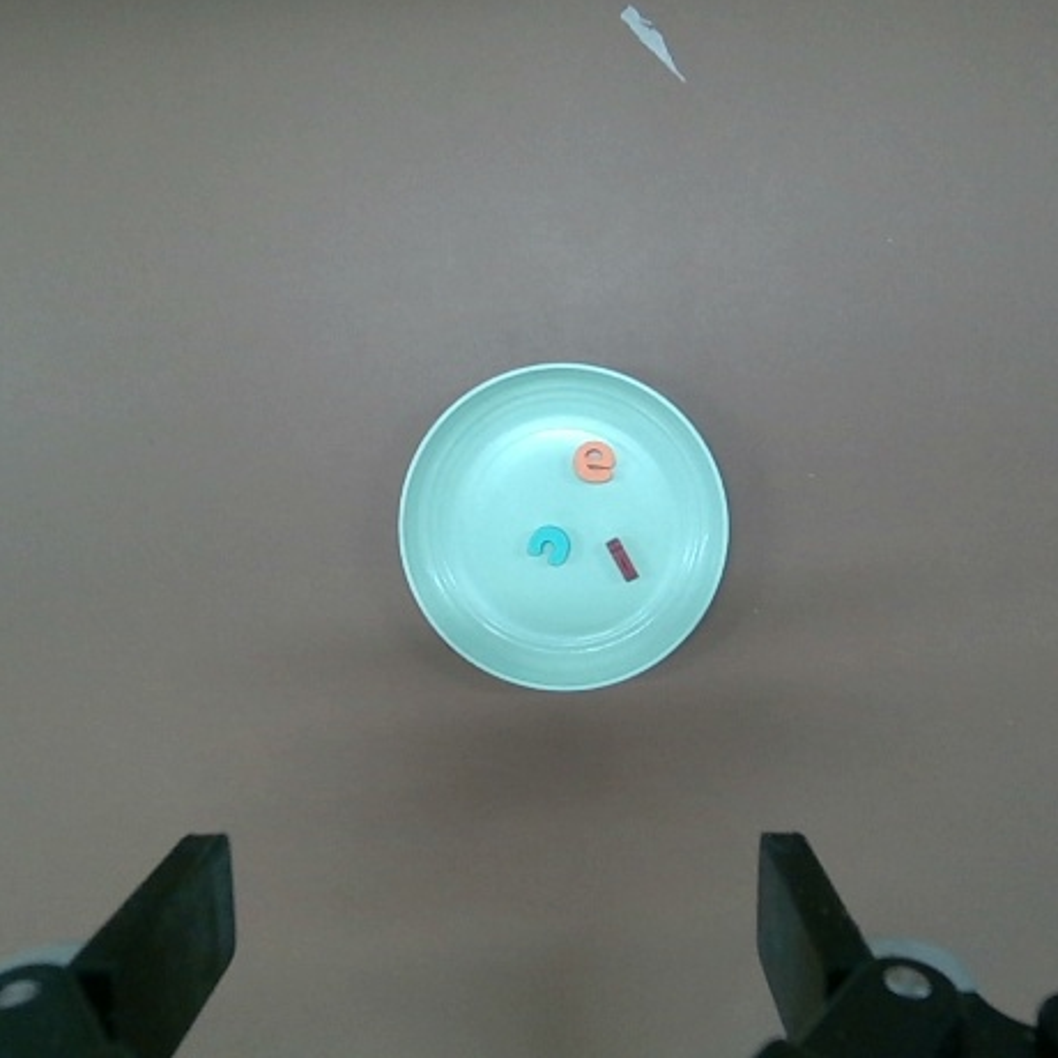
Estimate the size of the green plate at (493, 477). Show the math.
Physical size ≈ 19.5 cm
Opposite edges: (401, 526), (727, 526)
Size in pixels = 727 − 401 = 326 px
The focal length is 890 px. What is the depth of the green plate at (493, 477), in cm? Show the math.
Distance = focal length × physical size / size in pixels = 890 × 19.5 / 326 = 53.2 cm
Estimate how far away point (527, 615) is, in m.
0.56
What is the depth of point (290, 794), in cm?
58.5
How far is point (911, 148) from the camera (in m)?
0.53
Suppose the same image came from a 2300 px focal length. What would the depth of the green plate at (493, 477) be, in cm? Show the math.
Distance = focal length × physical size / size in pixels = 2300 × 19.5 / 326 = 137.6 cm
